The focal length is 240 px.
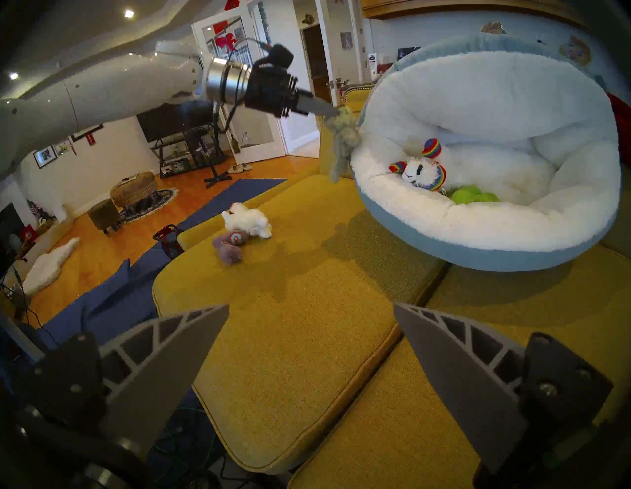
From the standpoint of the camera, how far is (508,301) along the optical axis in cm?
32.9

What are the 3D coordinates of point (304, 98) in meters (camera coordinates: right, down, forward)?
(-0.012, -0.239, 0.384)

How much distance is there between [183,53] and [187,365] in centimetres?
46.0

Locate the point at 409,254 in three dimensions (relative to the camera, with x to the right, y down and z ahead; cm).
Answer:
(19.5, 2.6, 47.1)

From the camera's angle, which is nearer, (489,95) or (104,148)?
(489,95)

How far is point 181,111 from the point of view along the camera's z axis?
3.60 metres

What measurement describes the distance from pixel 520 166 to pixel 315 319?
0.50m

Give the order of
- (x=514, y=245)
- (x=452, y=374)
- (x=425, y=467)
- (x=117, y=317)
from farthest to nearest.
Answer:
(x=117, y=317)
(x=514, y=245)
(x=425, y=467)
(x=452, y=374)

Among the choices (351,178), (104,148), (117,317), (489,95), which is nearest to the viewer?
(489,95)

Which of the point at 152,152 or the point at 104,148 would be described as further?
the point at 152,152

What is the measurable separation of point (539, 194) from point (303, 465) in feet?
2.01

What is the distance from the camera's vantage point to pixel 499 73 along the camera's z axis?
0.28 metres

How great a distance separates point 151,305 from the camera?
149.3cm

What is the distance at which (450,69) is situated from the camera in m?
0.31

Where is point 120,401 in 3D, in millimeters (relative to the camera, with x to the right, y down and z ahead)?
(-47, 39, 48)

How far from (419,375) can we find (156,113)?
16.194 ft

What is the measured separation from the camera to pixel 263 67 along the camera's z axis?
0.37 m

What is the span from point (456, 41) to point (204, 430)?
1.34 meters

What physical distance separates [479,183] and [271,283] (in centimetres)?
45.5

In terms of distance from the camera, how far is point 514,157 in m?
0.42

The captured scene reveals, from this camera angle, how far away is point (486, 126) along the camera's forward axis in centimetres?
36.3

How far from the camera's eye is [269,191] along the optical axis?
920 millimetres
